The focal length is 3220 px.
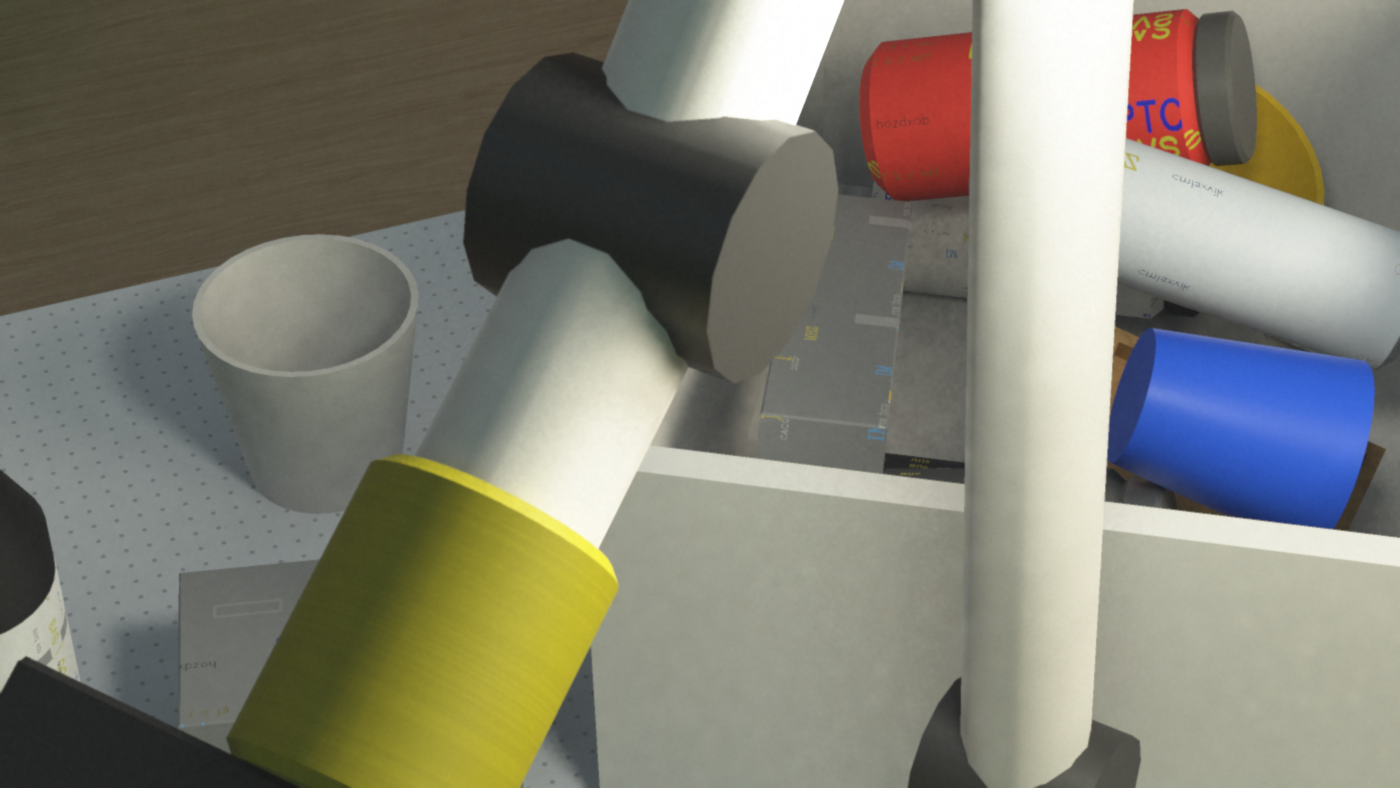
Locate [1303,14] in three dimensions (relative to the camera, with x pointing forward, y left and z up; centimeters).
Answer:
(135.6, -25.4, 16.0)

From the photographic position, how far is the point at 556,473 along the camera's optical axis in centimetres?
63.0

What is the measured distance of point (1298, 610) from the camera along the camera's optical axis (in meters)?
1.049

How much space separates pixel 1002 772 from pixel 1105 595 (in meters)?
0.085

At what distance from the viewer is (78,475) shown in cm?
133.0

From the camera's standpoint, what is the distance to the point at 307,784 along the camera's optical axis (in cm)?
60.8

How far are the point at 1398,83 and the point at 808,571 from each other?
0.431 meters

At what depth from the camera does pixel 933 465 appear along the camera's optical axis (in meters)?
1.248

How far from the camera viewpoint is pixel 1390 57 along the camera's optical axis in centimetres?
136.1

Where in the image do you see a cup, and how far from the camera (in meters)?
(311, 328), 1.331 meters

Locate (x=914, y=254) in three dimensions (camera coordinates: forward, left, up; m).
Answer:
(1.365, -0.091, 0.059)

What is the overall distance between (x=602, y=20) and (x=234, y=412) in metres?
1.418

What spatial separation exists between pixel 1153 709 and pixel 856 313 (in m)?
0.195

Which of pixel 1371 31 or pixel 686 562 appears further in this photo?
pixel 1371 31

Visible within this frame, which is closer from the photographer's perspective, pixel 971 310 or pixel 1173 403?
pixel 971 310

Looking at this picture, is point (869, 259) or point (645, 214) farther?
point (869, 259)

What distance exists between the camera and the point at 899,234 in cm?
126.1

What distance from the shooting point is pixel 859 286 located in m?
1.215
